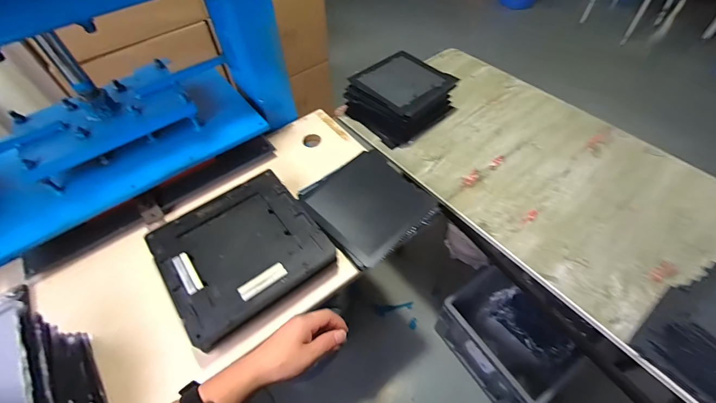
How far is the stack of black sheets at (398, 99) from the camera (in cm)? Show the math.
Opposite edges: (351, 75), (439, 119)
Actual size ≈ 29.3 cm
Size in pixels = √((439 − 351)² + (119 − 75)²) = 98 px
Focal length ≈ 340 px
Distance = focal length × actual size ÷ size in pixels = 340 × 29.3 ÷ 98 = 101.7 cm
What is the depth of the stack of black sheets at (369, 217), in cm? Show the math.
Opposite edges: (336, 170), (401, 244)
Actual size ≈ 22.3 cm
Size in pixels = √((401 − 336)² + (244 − 170)²) = 98 px
Distance = focal length × actual size ÷ size in pixels = 340 × 22.3 ÷ 98 = 77.4 cm
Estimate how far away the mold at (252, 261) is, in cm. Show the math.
Opposite edges: (170, 297), (299, 203)
Actual size ≈ 32.2 cm
Size in pixels = √((299 − 170)² + (297 − 203)²) = 160 px
Distance = focal length × actual size ÷ size in pixels = 340 × 32.2 ÷ 160 = 68.4 cm
